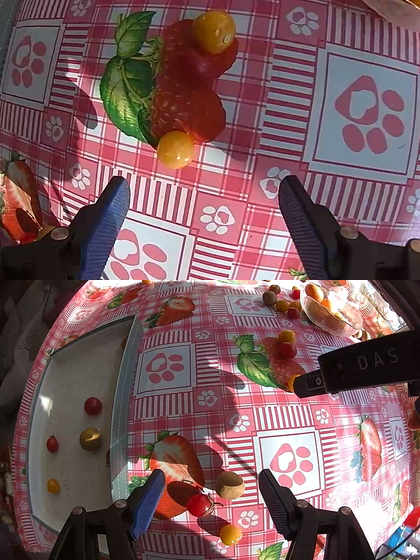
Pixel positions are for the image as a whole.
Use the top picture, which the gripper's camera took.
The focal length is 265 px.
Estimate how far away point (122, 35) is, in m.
0.167
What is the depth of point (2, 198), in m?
0.189
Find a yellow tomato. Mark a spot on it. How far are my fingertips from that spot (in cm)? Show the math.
Where the fingertips would meet: at (205, 185), depth ~ 12.9 cm
Yellow tomato: at (176, 148), depth ~ 13.9 cm
Forward = object depth - fingertip depth = 13.9 - 12.9 = 1.0 cm
Right of the fingertips ~ -1.6 cm
Down from the fingertips ~ -1.7 cm
Total distance = sqrt(forward**2 + right**2 + down**2) = sqrt(1.0**2 + (-1.6)**2 + (-1.7)**2) = 2.5 cm
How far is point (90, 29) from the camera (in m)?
0.173
